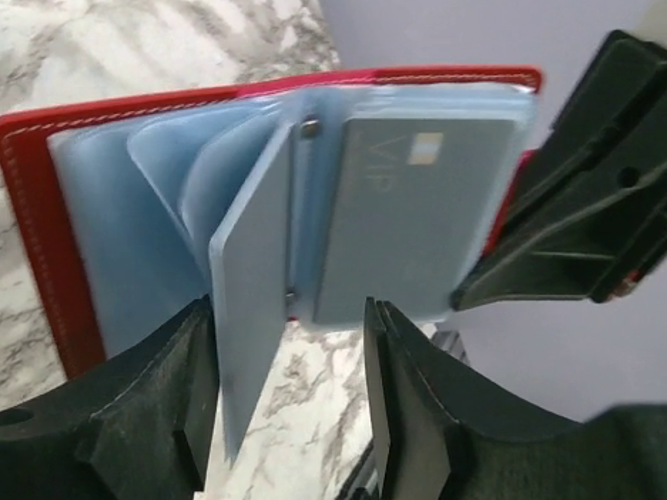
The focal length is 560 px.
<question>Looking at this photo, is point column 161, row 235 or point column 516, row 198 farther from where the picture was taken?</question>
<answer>point column 516, row 198</answer>
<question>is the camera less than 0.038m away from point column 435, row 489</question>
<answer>no</answer>
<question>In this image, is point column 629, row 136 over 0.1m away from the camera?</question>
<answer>yes</answer>
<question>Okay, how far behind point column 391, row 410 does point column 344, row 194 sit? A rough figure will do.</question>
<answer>about 0.06m</answer>
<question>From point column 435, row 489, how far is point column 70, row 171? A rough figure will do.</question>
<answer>about 0.10m</answer>
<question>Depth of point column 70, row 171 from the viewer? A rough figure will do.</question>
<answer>about 0.12m</answer>
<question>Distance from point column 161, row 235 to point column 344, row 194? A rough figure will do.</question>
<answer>about 0.05m</answer>
